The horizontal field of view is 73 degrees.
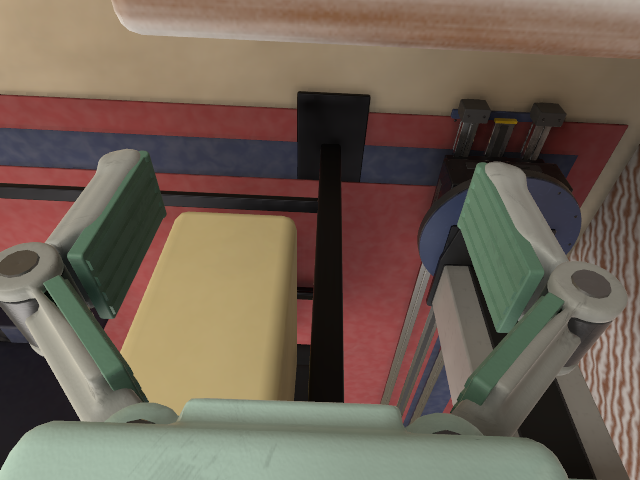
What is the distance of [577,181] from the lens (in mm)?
1332

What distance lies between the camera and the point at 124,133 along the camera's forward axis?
49.66 inches

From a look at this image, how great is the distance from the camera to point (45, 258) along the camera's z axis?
0.305 ft

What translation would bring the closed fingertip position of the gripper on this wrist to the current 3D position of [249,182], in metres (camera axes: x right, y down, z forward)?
(-0.220, -0.165, 1.219)

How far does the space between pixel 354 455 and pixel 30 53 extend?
1407 millimetres

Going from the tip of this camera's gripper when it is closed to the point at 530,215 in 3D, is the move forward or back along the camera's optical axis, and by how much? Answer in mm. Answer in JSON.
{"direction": "back", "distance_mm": 27}

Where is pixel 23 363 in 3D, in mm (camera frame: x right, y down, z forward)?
(-1368, 570, 1979)

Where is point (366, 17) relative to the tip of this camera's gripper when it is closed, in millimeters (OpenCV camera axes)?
(20, -67, 26)

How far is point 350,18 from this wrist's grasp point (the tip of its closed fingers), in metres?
0.073

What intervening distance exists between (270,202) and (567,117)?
862 mm

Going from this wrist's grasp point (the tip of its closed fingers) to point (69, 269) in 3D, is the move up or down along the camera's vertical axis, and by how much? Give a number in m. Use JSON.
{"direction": "down", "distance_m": 0.024}

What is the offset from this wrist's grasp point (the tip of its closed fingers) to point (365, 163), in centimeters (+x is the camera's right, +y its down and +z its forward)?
(14.1, -21.6, 116.9)

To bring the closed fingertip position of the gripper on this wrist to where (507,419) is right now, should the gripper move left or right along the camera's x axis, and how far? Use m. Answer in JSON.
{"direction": "right", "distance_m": 0.036}

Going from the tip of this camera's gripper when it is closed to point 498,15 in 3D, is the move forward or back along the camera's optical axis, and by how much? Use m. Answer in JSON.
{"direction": "forward", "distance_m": 0.024}

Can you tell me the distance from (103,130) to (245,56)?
0.490m

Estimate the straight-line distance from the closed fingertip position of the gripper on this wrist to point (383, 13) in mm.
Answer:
77

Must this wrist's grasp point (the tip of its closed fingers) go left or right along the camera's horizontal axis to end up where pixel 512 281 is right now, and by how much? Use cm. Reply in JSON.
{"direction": "right", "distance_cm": 4.8}

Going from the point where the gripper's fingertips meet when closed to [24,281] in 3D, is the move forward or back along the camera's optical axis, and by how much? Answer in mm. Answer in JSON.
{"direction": "back", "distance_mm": 47}

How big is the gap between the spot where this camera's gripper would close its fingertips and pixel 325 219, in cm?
87.8

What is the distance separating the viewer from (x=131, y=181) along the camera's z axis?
11.7 centimetres
